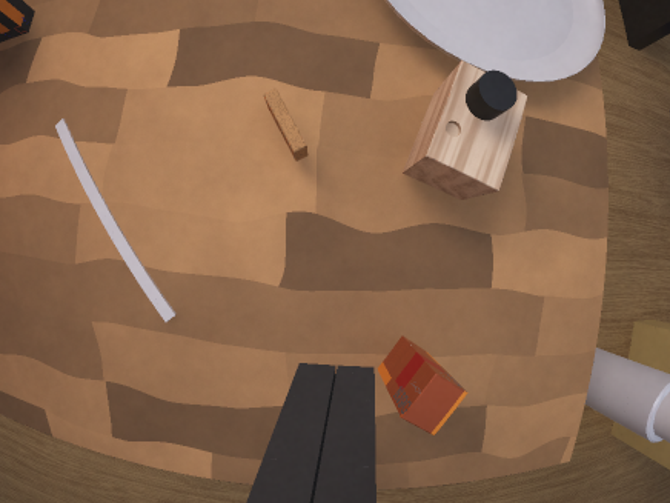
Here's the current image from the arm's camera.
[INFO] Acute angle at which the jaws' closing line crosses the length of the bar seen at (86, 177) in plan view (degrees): 51
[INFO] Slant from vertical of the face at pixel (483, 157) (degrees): 90
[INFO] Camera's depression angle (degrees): 86
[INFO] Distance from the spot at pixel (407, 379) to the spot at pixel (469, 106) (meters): 0.188
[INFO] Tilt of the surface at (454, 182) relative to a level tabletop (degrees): 90
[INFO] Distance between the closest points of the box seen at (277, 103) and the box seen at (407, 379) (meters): 0.166
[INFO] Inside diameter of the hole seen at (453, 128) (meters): 0.011
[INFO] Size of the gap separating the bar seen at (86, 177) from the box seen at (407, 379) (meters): 0.174
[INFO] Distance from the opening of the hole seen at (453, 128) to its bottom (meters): 0.004
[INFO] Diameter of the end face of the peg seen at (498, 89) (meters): 0.028
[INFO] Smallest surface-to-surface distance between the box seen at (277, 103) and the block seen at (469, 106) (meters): 0.078
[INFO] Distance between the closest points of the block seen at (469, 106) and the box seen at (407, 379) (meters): 0.124
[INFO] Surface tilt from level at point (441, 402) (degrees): 0
